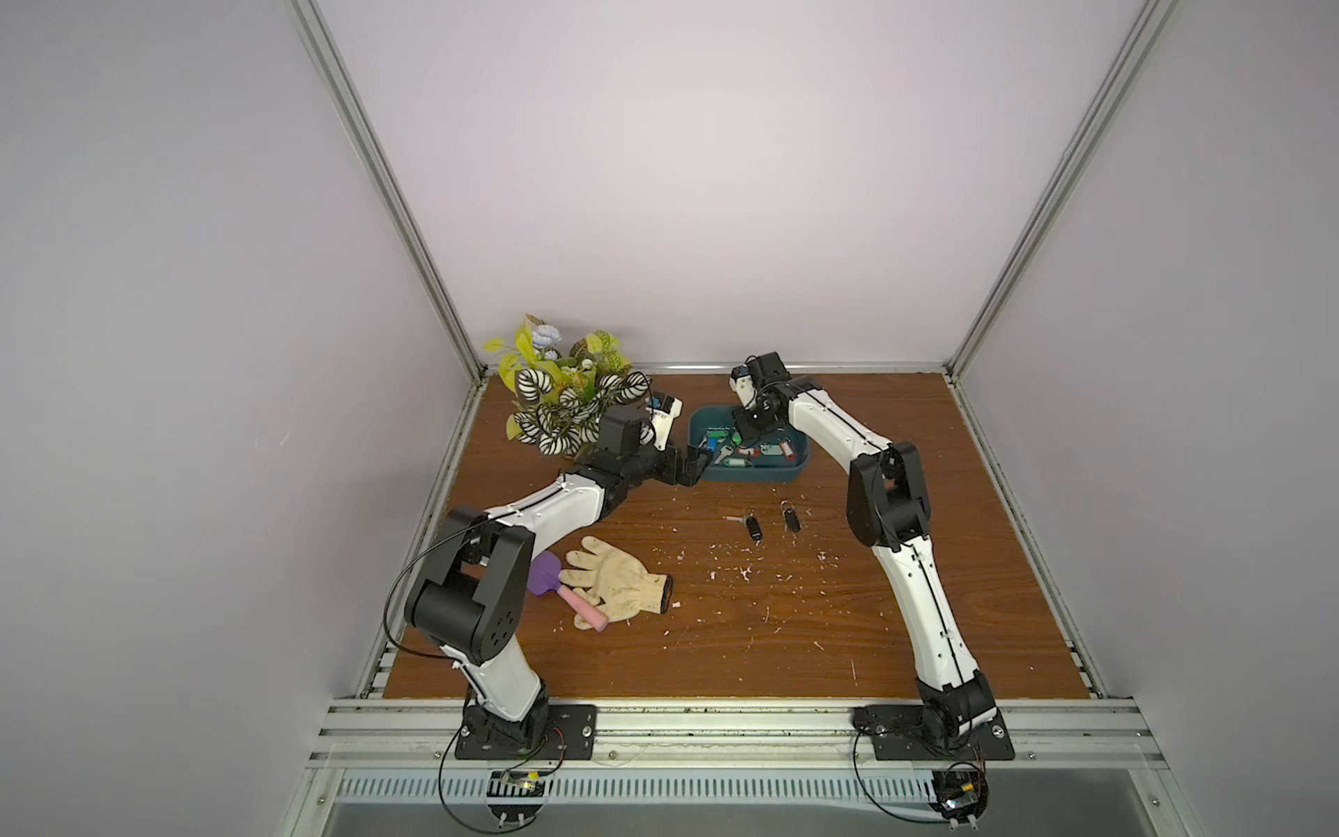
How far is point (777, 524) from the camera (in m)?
0.973
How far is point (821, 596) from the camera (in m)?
0.887
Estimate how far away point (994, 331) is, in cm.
113.7
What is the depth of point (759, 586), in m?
0.901
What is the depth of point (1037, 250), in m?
0.985
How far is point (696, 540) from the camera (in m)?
0.955
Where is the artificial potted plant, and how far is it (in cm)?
(568, 398), 87.4 cm
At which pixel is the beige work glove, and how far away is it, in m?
(601, 575), 0.900 m
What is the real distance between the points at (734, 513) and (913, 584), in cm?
38.4
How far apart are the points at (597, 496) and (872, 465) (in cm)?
36.0
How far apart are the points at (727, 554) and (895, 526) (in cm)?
35.1
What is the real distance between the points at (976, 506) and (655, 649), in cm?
67.9
